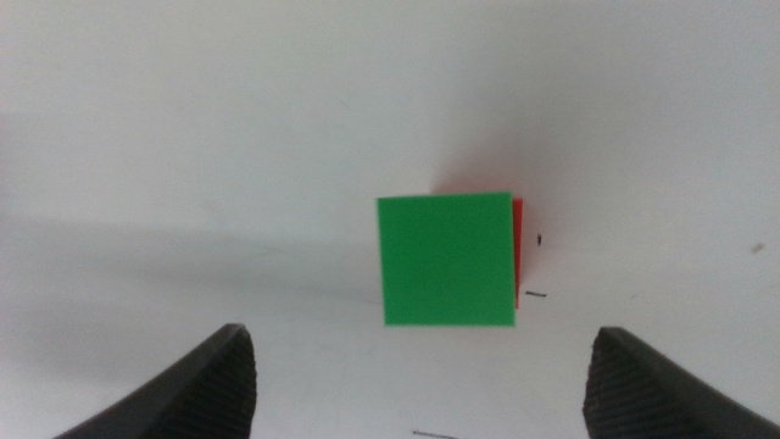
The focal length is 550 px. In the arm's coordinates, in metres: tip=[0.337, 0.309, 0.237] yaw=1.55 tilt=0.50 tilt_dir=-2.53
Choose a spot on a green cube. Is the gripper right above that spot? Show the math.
Green cube: at (447, 261)
Spot straight below the gripper: (488, 309)
Offset right in the image ≈ -0.015 m
Offset up in the image ≈ 0.019 m
Image right, in the arm's axes = (cos(yaw), sin(yaw)) = (cos(1.55), sin(1.55)) = (0.021, 1.000)
Image up, in the arm's axes = (-sin(yaw), cos(yaw)) = (-1.000, 0.021)
Move = offset right × image right + offset up × image up = -0.015 × (0.021, 1.000) + 0.019 × (-1.000, 0.021) = (-0.019, -0.015) m
Goal = tip + move = (0.337, 0.309) + (-0.019, -0.015) = (0.318, 0.294) m
Distance to move = √((-0.019)² + (-0.015)²) = 0.024 m
Lined up (within 0.02 m)? 0.024 ≥ 0.02, so no
